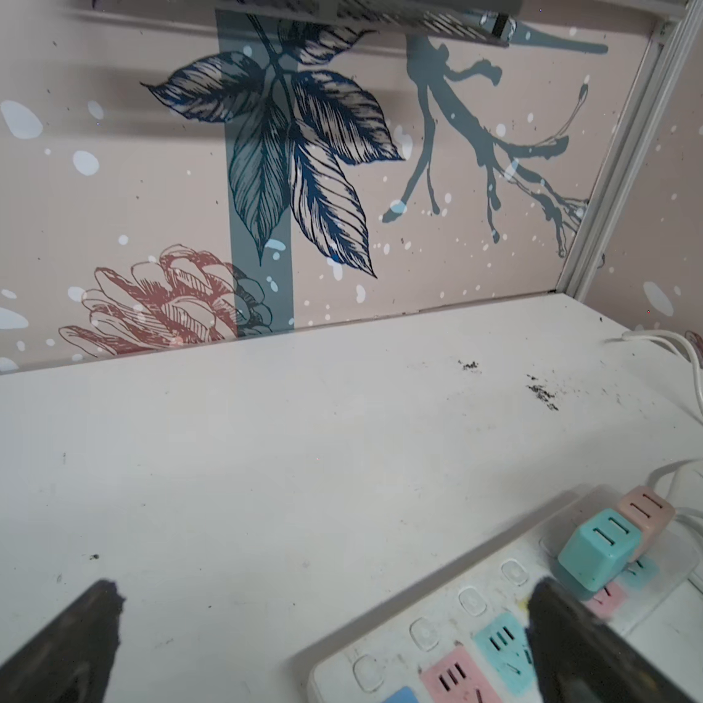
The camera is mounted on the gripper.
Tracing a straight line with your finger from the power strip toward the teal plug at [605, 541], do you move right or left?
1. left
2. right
2
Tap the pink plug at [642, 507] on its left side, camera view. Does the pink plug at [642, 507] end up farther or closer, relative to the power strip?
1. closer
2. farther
2
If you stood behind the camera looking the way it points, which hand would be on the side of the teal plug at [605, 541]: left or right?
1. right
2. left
1
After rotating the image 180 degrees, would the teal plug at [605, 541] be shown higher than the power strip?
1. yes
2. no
2
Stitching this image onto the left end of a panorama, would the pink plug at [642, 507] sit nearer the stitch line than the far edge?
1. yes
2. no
1
